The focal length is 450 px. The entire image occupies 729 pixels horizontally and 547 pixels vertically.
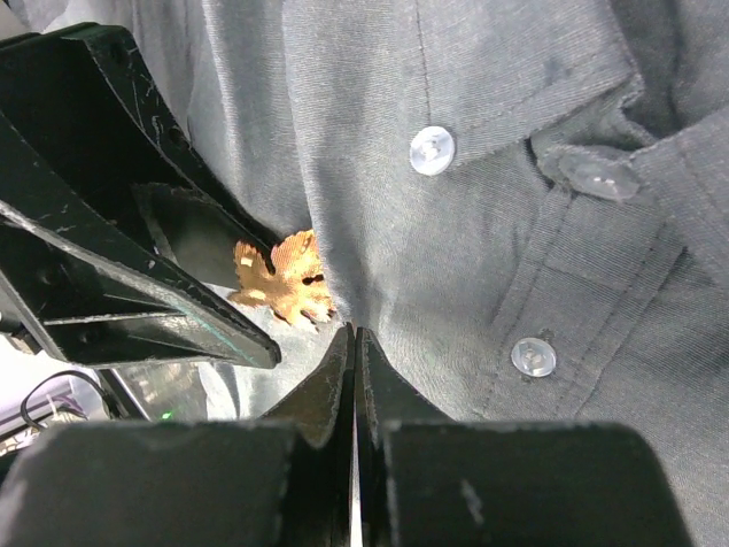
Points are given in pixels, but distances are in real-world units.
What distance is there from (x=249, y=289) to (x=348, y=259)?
0.154 feet

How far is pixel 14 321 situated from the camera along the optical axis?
162mm

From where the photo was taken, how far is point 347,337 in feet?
0.435

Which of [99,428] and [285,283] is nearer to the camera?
[99,428]

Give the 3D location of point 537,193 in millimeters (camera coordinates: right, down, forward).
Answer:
(41, -19, 106)

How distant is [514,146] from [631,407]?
0.069 meters

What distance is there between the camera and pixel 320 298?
171 mm

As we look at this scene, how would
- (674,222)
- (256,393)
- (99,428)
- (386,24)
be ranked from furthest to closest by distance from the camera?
1. (256,393)
2. (386,24)
3. (674,222)
4. (99,428)

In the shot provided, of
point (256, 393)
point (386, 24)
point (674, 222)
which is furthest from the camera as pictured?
point (256, 393)

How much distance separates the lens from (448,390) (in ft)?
0.493

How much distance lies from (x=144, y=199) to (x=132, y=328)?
0.171ft

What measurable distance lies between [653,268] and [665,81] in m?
0.037

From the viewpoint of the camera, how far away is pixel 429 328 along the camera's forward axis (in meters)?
0.147

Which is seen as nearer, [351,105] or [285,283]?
[351,105]

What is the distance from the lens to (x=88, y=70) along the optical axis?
155 mm

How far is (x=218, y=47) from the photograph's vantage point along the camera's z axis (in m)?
0.144

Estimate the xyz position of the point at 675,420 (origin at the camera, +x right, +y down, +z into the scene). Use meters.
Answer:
(0.071, 0.033, 0.102)

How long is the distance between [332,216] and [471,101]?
0.062m

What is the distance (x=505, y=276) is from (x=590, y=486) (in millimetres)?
94

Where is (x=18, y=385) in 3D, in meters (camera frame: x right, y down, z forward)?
(-0.546, 0.177, 0.699)

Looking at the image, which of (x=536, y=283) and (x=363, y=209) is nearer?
(x=536, y=283)

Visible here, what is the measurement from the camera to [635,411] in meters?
0.107

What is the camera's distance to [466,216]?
123 mm
